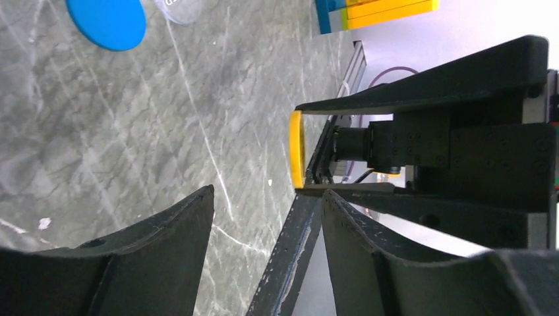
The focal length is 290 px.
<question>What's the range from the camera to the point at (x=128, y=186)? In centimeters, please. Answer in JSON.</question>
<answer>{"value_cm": 21.1}</answer>
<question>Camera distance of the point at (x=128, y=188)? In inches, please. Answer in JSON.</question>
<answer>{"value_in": 8.3}</answer>
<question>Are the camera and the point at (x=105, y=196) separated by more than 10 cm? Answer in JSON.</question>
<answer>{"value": true}</answer>
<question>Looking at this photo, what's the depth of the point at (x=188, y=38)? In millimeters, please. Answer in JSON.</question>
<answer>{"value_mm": 249}</answer>
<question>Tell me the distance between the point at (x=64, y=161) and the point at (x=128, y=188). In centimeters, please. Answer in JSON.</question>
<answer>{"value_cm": 4.7}</answer>
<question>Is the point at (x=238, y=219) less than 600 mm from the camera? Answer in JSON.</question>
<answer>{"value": true}</answer>
